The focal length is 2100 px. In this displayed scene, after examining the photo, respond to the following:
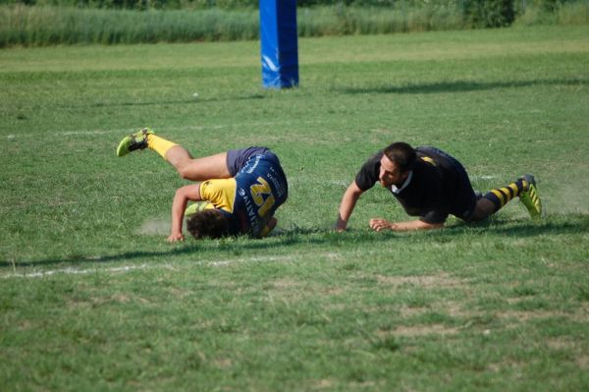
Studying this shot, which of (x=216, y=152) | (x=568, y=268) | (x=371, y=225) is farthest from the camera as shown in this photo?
(x=216, y=152)

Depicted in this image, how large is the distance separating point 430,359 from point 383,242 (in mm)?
5772

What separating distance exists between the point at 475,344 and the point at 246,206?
6051 millimetres

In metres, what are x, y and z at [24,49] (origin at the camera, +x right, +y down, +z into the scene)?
(-10.25, -5.54, 79.56)

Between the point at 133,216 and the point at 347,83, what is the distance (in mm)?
28553

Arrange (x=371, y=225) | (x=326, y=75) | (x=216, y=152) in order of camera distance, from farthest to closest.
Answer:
1. (x=326, y=75)
2. (x=216, y=152)
3. (x=371, y=225)

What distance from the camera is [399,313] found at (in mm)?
12906

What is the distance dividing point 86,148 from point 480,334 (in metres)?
18.1

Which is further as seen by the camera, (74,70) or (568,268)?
(74,70)

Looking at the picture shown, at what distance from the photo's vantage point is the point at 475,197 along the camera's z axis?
61.7 ft

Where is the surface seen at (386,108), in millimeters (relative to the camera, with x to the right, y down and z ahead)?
(1658, -1578, 37937)

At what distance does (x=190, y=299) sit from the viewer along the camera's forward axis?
44.9ft

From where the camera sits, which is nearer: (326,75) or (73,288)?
(73,288)

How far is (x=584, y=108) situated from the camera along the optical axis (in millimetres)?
36031

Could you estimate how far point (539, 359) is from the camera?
11.3 m

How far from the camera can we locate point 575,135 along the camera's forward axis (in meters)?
29.8

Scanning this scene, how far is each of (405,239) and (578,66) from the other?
119 ft

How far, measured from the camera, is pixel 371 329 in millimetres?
12328

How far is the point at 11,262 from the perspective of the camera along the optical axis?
16125 millimetres

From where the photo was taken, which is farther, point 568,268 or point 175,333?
point 568,268

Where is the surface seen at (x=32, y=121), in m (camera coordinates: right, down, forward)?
(-4.49, -1.28, 36.03)

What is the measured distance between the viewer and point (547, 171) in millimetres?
24266

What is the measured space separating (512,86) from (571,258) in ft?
94.5
